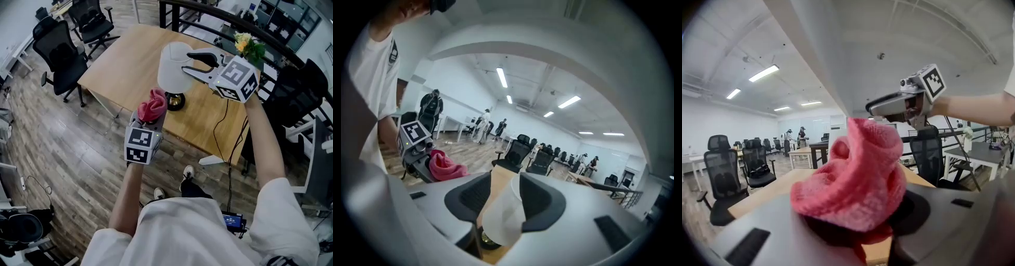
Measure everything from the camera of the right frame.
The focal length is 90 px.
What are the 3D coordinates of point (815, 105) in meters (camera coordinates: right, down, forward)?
(-2.105, -1.694, 5.533)

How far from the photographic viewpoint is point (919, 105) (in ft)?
0.514

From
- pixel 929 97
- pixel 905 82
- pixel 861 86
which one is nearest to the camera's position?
pixel 929 97

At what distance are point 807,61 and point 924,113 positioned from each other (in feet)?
4.913

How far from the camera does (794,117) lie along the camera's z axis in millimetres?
5523

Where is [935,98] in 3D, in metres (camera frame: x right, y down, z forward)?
(0.186, -0.077, 0.135)

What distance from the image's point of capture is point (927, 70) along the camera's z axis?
12.4 cm

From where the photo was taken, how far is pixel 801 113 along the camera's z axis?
18.135 ft

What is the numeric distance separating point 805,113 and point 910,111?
619.5cm

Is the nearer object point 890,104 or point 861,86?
point 890,104

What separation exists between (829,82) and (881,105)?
1816mm

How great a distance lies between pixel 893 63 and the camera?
234.5cm

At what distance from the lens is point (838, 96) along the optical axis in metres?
2.383

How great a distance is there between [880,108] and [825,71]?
1.565 meters

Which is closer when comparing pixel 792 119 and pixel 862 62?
pixel 862 62

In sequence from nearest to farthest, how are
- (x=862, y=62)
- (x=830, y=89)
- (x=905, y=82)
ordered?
(x=905, y=82) < (x=830, y=89) < (x=862, y=62)

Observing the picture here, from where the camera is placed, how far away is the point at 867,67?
8.975 feet

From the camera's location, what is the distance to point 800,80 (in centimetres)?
346.6

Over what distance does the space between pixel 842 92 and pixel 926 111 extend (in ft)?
9.645

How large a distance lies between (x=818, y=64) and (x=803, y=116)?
5039 mm

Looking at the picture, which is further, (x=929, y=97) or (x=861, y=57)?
(x=861, y=57)

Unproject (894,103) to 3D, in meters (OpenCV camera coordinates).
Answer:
(0.097, -0.064, 0.172)

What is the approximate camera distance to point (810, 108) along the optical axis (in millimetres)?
5539
